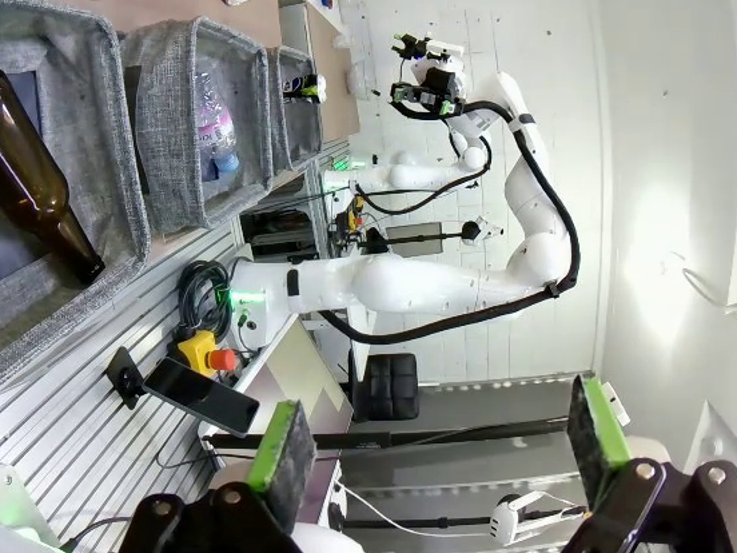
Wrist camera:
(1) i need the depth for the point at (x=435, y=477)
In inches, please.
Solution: 136.7 inches
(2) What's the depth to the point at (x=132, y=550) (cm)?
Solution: 7.8 centimeters
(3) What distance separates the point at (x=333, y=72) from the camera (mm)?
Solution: 2145 millimeters
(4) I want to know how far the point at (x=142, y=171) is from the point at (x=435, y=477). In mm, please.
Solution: 3534 millimeters
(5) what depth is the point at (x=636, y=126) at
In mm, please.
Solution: 2742 millimeters
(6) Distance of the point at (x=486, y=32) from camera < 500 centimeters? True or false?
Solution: true
